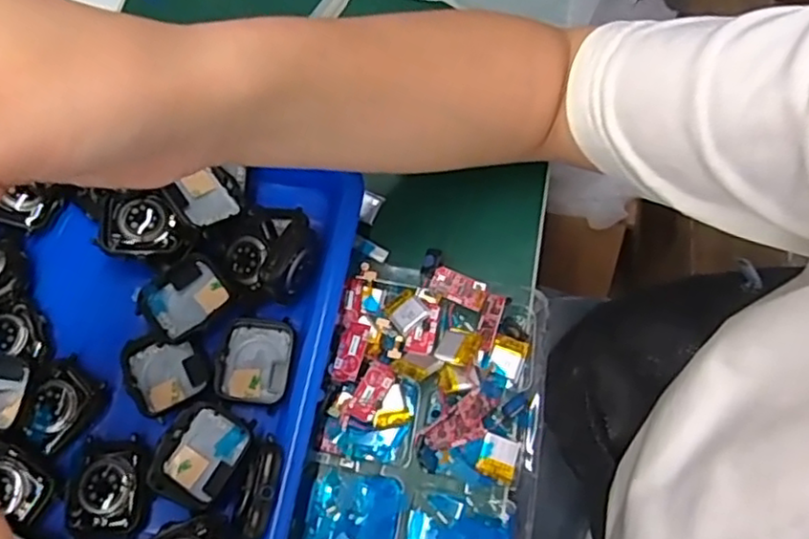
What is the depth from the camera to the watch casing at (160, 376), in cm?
32.7
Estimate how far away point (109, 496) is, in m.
0.302
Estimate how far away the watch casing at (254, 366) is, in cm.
33.1
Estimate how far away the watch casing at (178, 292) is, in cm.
33.7
